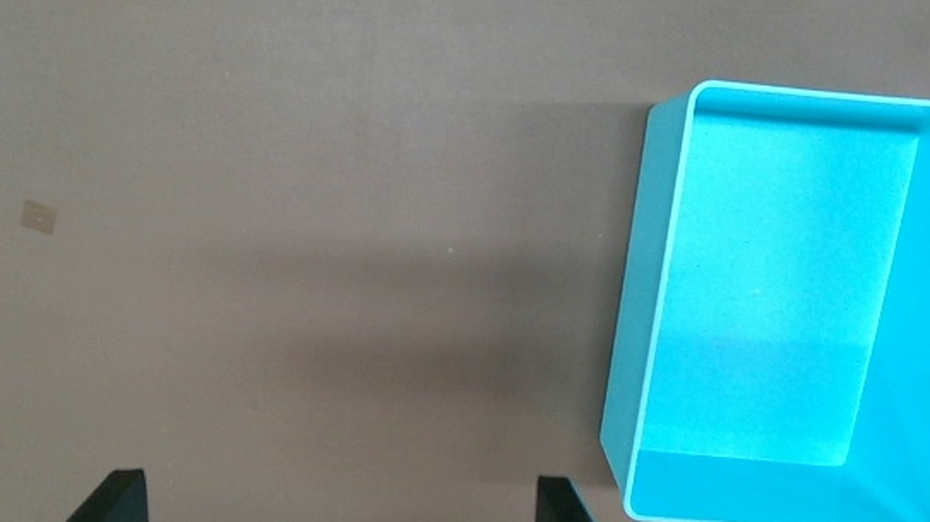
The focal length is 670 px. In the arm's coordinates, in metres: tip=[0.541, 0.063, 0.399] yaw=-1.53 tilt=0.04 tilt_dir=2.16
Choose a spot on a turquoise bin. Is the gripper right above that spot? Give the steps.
Turquoise bin: pixel (643, 298)
Spot straight below the gripper: (391, 255)
Gap right in the image ≈ 0.192 m
Gap up in the image ≈ -0.026 m
Image right, in the arm's axes = (cos(yaw), sin(yaw)) = (cos(-1.53), sin(-1.53)) = (0.041, -0.999)
Image up, in the arm's axes = (-sin(yaw), cos(yaw)) = (0.999, 0.041)
Move = gap right × image right + gap up × image up = 0.192 × (0.041, -0.999) + (-0.026) × (0.999, 0.041) = (-0.018, -0.193) m
Target = tip + move = (0.541, 0.063) + (-0.018, -0.193) = (0.523, -0.130) m
Length of the move = √((-0.018)² + (-0.193)²) = 0.194 m
Lined up (within 0.02 m)? 0.194 ≥ 0.02, so no
